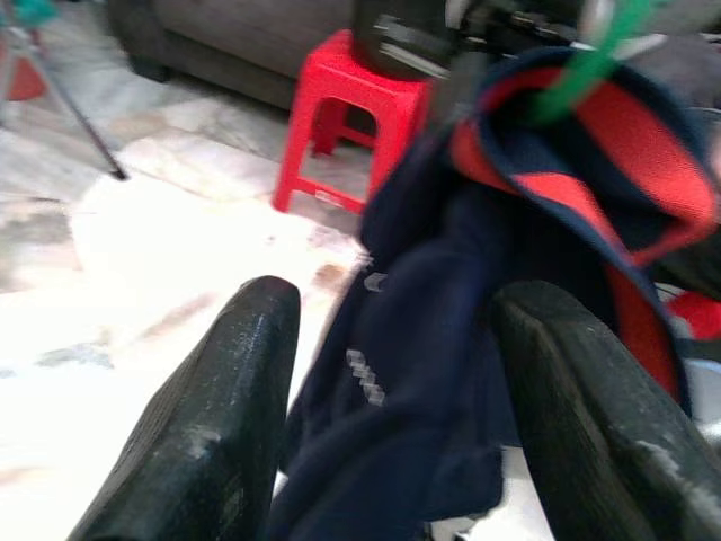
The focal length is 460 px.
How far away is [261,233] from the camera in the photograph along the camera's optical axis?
1.201 metres

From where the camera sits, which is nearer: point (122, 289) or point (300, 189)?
point (122, 289)

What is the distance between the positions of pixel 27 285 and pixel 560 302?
1.168 metres

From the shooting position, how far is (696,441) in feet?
0.187

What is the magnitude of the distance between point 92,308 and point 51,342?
0.325ft

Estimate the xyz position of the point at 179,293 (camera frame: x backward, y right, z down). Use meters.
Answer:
(-1.031, -0.426, 0.056)

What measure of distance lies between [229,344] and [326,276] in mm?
1091

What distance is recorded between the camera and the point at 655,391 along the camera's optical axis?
61 millimetres

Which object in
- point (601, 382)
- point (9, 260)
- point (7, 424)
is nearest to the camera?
point (601, 382)

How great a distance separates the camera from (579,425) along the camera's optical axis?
63 mm

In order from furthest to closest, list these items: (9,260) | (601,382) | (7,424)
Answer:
(9,260)
(7,424)
(601,382)

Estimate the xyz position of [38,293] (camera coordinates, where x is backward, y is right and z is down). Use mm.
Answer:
(-959, -698, 52)

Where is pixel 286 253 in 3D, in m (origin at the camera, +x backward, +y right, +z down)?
(-1.177, -0.207, -0.042)

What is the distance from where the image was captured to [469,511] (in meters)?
0.136

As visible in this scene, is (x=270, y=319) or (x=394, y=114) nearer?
(x=270, y=319)

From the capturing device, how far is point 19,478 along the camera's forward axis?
758 mm

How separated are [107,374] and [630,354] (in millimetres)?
1006

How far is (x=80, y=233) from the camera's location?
42.29 inches

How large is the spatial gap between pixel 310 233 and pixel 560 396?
1192mm

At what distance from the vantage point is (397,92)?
1.014 m

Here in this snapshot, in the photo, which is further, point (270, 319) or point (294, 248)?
point (294, 248)

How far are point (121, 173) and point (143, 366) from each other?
1.899 ft

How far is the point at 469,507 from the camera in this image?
13.3 cm
